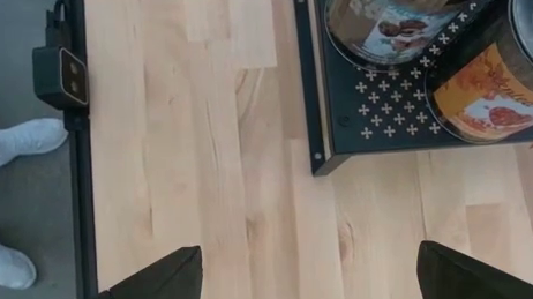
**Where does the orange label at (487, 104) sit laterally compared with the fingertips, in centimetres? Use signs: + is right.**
10.6

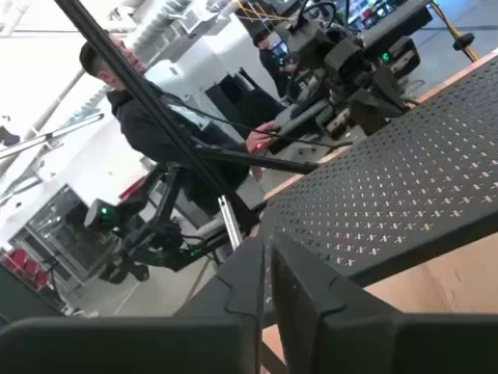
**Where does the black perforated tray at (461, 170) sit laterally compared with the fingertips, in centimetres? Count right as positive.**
13.0

